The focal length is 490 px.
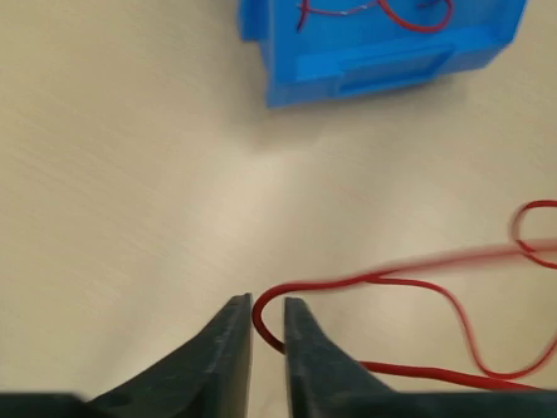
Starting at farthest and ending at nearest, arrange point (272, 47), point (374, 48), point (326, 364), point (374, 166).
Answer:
point (374, 166) → point (374, 48) → point (272, 47) → point (326, 364)

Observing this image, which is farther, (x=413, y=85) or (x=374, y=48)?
(x=413, y=85)

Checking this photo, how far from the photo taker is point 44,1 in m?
0.321

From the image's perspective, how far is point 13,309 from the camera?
0.273 metres

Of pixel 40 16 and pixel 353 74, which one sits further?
pixel 40 16

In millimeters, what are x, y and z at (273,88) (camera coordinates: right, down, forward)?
(-3, -66, 278)

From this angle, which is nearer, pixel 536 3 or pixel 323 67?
pixel 323 67

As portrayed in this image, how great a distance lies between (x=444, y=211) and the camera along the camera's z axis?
0.326 m

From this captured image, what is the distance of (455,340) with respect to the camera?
305 millimetres

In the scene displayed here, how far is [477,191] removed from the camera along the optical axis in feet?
1.092

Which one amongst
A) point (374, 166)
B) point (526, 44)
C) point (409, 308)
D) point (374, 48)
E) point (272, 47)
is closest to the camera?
point (272, 47)

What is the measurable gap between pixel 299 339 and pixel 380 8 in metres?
0.306

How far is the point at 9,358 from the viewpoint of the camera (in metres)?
0.267

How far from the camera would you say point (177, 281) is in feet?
0.951

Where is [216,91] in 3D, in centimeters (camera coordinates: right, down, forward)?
(-3.9, -7.5, 32.3)

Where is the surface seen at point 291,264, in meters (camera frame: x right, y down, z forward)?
(0.008, 0.034, 0.302)

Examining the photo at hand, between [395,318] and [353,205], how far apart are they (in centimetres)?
7.6

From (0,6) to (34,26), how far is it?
0.024 meters

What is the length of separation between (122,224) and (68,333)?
0.070 meters

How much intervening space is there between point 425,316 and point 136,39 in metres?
0.255

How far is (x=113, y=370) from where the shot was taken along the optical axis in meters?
0.272

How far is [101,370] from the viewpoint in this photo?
272 millimetres
